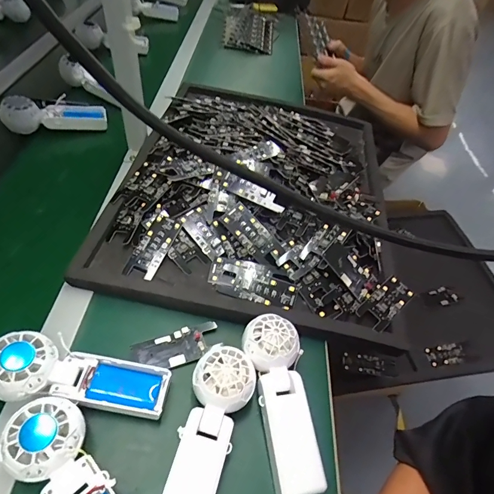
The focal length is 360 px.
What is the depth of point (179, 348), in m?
0.411
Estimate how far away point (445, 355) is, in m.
0.694
